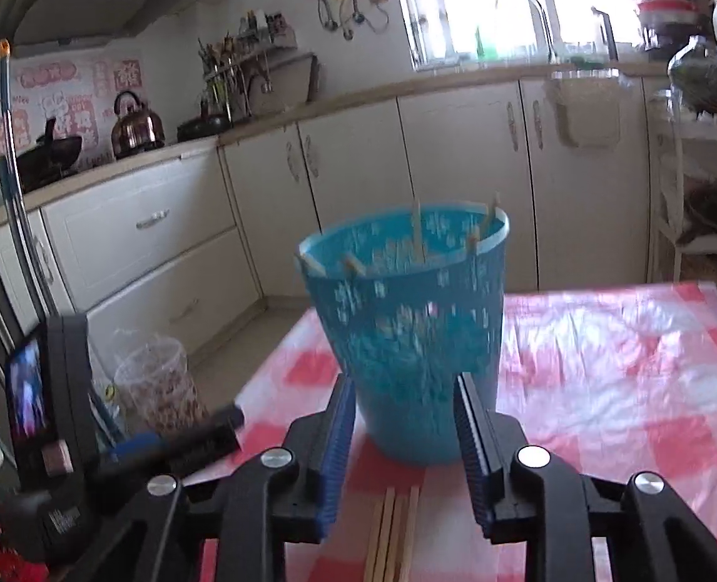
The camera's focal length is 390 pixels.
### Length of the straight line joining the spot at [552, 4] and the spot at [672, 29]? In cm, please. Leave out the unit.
56.5

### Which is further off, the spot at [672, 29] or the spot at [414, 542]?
spot at [672, 29]

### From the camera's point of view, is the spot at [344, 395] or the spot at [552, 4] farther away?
spot at [552, 4]

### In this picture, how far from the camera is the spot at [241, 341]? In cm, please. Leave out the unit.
148.9

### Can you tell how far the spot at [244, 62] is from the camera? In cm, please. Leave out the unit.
165.8

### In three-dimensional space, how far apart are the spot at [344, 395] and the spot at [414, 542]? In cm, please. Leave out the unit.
16.3

